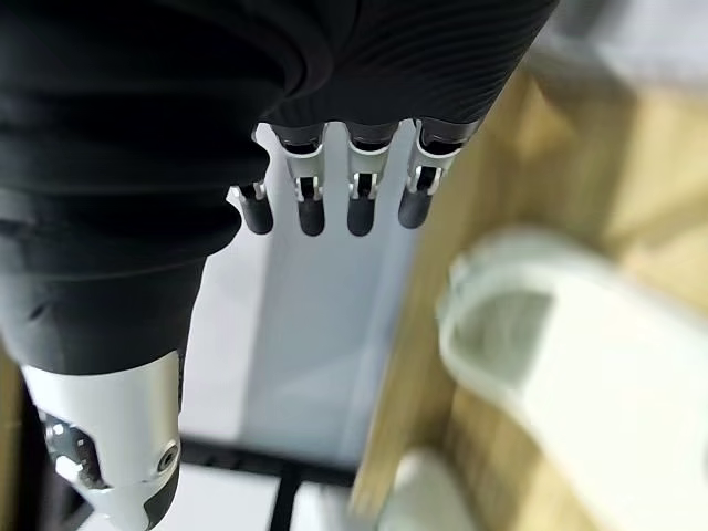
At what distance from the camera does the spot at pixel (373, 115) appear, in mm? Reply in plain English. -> The spot at pixel (373, 115) is at a depth of 86 mm.
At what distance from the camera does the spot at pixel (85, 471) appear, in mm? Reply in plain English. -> The spot at pixel (85, 471) is at a depth of 76 mm.
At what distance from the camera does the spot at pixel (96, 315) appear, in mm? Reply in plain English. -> The spot at pixel (96, 315) is at a depth of 63 mm.
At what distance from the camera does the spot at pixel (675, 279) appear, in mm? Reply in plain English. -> The spot at pixel (675, 279) is at a depth of 205 mm.
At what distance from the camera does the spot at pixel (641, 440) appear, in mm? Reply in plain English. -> The spot at pixel (641, 440) is at a depth of 205 mm.
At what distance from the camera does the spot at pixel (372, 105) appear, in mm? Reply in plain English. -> The spot at pixel (372, 105) is at a depth of 82 mm.
